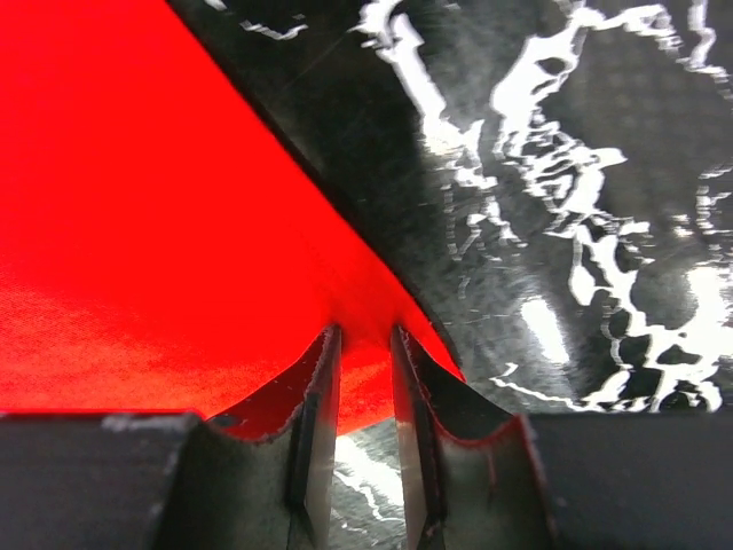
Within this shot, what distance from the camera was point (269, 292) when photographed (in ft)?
0.457

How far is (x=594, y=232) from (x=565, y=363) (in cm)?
5.3

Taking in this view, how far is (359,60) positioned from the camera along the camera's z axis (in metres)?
0.108

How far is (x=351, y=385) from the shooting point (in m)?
0.162

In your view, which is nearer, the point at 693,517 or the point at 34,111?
the point at 693,517

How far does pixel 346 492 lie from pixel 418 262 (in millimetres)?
120

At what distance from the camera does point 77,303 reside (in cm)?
13.7

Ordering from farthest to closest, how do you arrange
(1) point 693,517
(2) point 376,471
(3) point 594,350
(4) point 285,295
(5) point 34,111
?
(2) point 376,471 → (3) point 594,350 → (4) point 285,295 → (5) point 34,111 → (1) point 693,517

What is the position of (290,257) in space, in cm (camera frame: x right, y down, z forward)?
(-2.4, -0.7, 13.3)

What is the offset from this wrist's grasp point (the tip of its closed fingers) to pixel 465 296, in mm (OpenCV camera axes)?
(32, -14, -3)

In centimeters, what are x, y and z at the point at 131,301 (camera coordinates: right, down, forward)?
(-7.4, 0.7, 13.8)

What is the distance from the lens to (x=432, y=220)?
0.131m

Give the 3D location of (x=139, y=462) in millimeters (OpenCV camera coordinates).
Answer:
(-17, 14, 33)

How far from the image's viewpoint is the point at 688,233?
136 mm

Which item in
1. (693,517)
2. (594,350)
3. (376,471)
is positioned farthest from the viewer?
(376,471)

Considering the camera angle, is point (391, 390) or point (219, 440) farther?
point (391, 390)

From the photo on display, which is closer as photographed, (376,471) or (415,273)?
(415,273)

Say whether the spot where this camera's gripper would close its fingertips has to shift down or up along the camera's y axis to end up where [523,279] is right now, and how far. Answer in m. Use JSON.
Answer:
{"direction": "up", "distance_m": 0.020}

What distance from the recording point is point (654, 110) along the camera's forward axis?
0.117m

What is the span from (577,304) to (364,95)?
97 millimetres

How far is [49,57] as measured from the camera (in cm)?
10.2

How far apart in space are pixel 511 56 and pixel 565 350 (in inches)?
3.98

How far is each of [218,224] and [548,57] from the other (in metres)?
0.096

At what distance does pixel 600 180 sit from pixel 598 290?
39 millimetres

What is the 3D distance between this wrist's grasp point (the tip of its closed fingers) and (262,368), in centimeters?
3.9

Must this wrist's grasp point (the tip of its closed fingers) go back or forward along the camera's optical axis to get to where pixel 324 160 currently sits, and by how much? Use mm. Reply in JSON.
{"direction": "back", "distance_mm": 28}

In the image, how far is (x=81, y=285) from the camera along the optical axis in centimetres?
13.4
